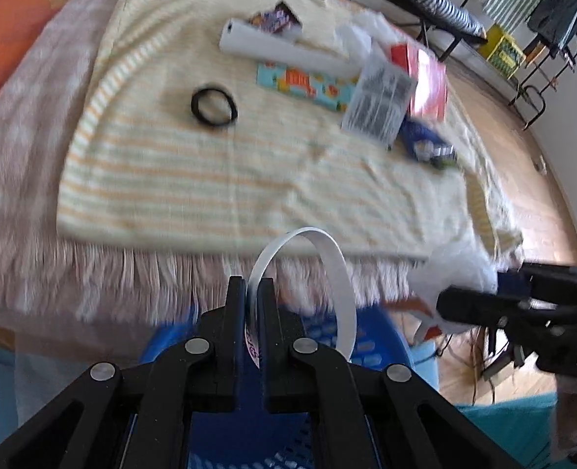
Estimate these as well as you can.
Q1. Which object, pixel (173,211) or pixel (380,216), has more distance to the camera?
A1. pixel (380,216)

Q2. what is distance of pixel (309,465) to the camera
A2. 281 millimeters

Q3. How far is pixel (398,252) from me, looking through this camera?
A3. 228 millimeters

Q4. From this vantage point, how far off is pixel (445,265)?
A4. 143 millimeters

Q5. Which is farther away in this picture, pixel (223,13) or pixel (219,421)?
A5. pixel (219,421)

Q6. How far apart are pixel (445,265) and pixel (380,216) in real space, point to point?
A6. 99 millimeters

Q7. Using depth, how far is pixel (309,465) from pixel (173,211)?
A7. 324 millimeters

